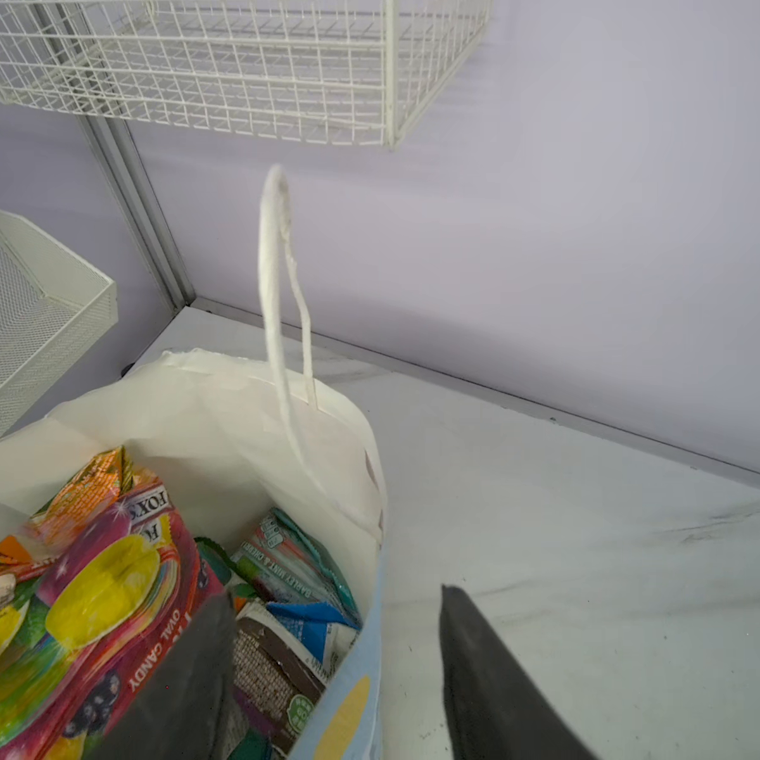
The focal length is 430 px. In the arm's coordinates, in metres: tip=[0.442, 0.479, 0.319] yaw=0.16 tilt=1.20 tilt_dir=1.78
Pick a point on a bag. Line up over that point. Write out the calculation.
Bag: at (221, 463)
Spot straight below the gripper: (340, 641)
Gap right in the image ≈ -0.086 m
Gap up in the image ≈ 0.117 m
Image right, in the arm's axes = (cos(yaw), sin(yaw)) = (cos(0.16), sin(0.16)) = (0.987, 0.159)
Image up, in the arm's axes = (-sin(yaw), cos(yaw)) = (-0.159, 0.987)
Move = gap right × image right + gap up × image up = -0.086 × (0.987, 0.159) + 0.117 × (-0.159, 0.987) = (-0.103, 0.102) m
New position = tip + move = (0.442, 0.479) + (-0.103, 0.102) = (0.339, 0.581) m
Distance to move = √((-0.103)² + 0.102²) = 0.145 m
Lined up before moving (within 0.02 m)? 0.145 ≥ 0.02, so no
